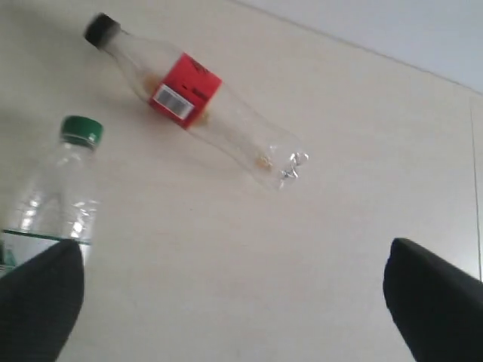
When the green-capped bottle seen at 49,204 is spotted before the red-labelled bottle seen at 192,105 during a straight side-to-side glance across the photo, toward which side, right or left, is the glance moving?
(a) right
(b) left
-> a
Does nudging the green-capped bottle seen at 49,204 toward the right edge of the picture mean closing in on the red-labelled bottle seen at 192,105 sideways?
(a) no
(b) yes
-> b
